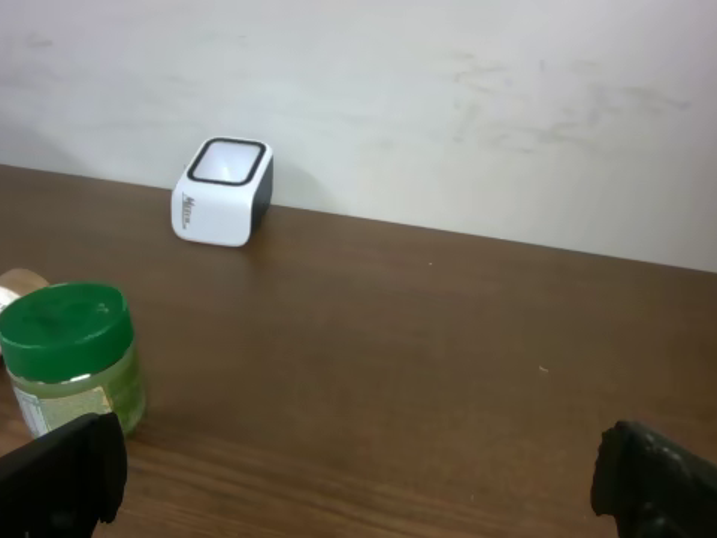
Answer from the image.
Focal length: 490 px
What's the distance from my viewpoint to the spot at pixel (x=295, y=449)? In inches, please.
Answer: It's 12.0 in away.
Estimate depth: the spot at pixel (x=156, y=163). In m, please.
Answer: The spot at pixel (x=156, y=163) sits about 0.663 m away.
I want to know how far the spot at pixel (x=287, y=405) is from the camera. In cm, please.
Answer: About 33.8 cm.
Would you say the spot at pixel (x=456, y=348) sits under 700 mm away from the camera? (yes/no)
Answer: Yes.
